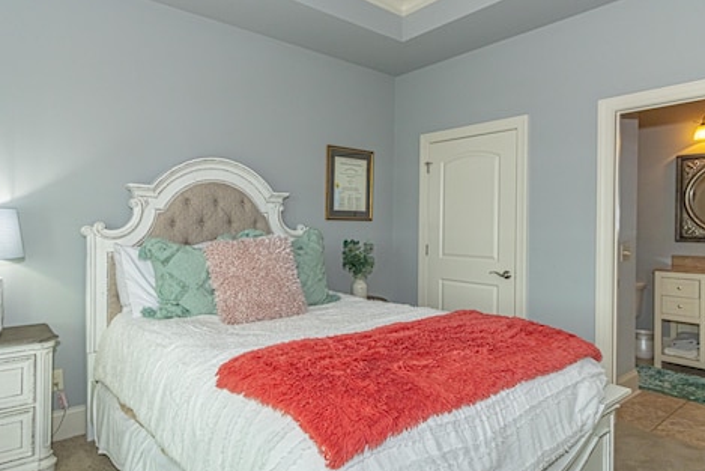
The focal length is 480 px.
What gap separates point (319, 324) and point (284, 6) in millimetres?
1949

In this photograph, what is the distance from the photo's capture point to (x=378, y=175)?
4211 mm

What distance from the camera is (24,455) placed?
6.67 feet

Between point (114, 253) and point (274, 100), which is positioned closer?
point (114, 253)

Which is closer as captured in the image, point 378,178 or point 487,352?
point 487,352

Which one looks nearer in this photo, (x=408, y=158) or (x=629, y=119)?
(x=629, y=119)

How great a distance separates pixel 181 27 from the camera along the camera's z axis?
2956 millimetres

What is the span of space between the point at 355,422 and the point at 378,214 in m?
3.16

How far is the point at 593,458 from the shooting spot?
1867 mm

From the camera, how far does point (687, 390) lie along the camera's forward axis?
3803 millimetres

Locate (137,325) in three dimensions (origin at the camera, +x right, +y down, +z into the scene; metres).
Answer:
(-1.00, 0.42, 2.15)

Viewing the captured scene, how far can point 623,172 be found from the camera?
3.55m

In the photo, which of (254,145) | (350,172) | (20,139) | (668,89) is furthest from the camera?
(350,172)

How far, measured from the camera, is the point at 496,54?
361cm

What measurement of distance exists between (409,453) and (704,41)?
9.18 feet

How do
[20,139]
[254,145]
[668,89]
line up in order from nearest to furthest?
[20,139]
[668,89]
[254,145]

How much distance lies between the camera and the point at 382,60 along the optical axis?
391 centimetres

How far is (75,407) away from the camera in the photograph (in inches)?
100

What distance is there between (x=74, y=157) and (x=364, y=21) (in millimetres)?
2029

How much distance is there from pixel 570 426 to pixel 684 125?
13.8 ft

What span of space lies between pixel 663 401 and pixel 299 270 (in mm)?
2764

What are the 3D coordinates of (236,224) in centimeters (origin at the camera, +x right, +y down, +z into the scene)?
(-76, -7, 306)

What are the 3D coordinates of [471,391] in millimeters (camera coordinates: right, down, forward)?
(333, 446, 1398)
